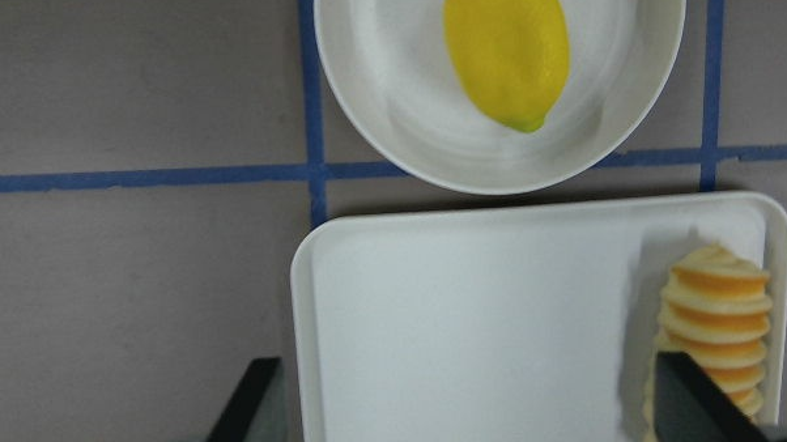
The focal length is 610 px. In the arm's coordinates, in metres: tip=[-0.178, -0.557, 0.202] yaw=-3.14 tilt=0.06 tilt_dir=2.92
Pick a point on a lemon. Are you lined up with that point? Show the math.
Lemon: pixel (506, 38)
Where the gripper would land: (420, 202)
Gap right in the image ≈ 0.039 m
Gap up in the image ≈ 0.092 m
Image right, in the arm's axes = (cos(yaw), sin(yaw)) = (cos(-3.14), sin(-3.14)) = (-1.000, -0.002)
Image up, in the arm's axes = (-sin(yaw), cos(yaw)) = (0.002, -1.000)
Move = gap right × image right + gap up × image up = 0.039 × (-1.000, -0.002) + 0.092 × (0.002, -1.000) = (-0.039, -0.092) m
New position = tip + move = (-0.178, -0.557) + (-0.039, -0.092) = (-0.217, -0.649) m
Length of the move = √((-0.039)² + (-0.092)²) = 0.100 m
Lined up (within 0.02 m)? 0.100 ≥ 0.02, so no
